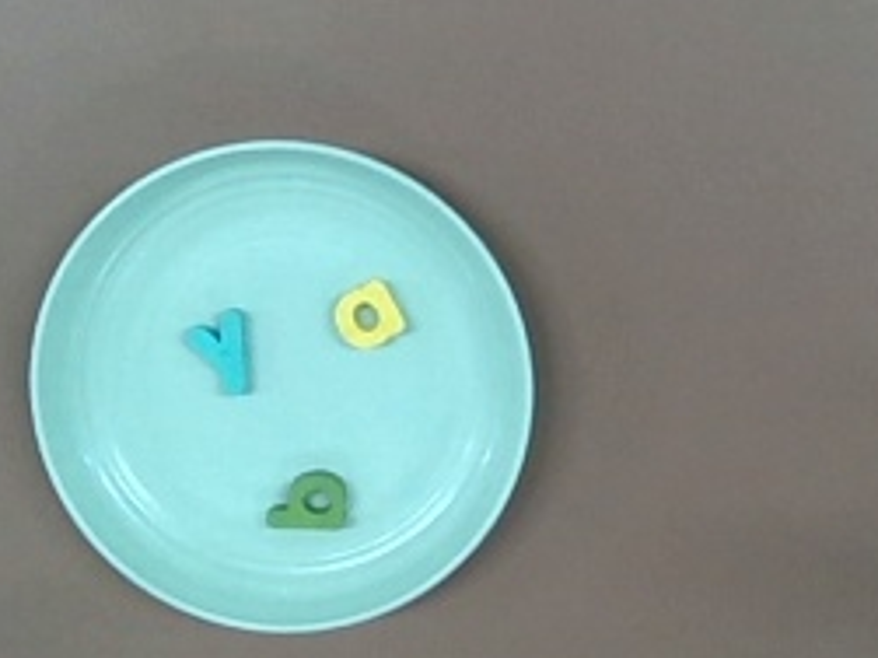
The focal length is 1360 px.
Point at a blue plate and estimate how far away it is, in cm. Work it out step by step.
Position in the image: (197, 425)
Opposite edges: (107, 212), (456, 561)
Apparent size = sqrt((456 - 107)^2 + (561 - 212)^2) = 494 px
Actual size ≈ 19.6 cm
Distance = focal length * actual size / apparent size = 1360 * 19.6 / 494 = 54.0 cm
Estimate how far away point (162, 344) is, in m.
0.551
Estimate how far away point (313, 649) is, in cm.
57.8
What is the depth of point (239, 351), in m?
0.549
